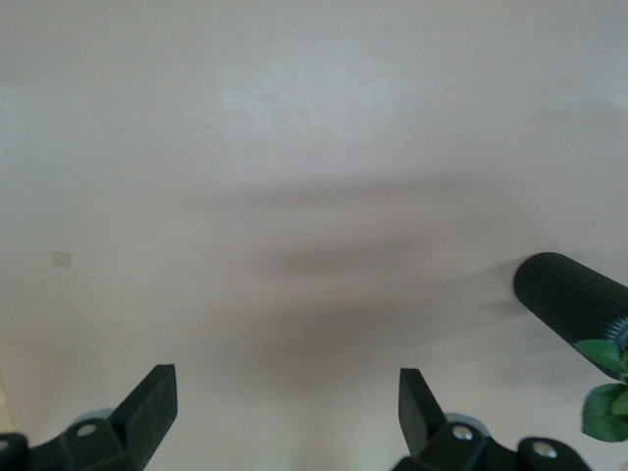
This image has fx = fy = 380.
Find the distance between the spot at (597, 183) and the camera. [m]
About 0.543 m from the camera.
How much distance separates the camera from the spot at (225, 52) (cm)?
Around 50.4 cm.
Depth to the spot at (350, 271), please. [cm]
The depth is 57.9 cm.
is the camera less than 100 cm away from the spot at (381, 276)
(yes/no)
yes
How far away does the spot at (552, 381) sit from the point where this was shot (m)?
Depth: 0.623 m.
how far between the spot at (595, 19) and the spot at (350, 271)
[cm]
Roughly 46.6 cm in a straight line.
